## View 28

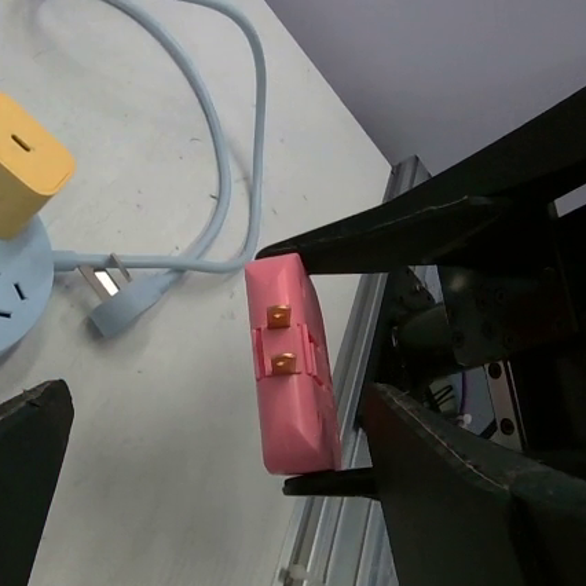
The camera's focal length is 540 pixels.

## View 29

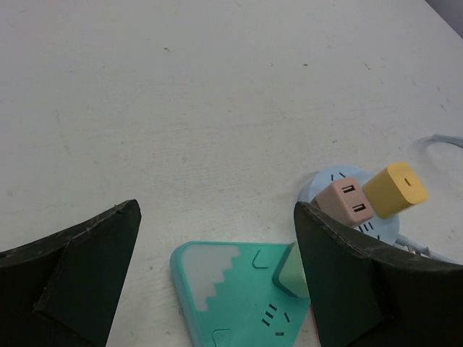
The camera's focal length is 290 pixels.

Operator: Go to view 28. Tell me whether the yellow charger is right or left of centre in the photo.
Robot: Left
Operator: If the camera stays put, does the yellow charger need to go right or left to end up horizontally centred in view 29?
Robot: Left
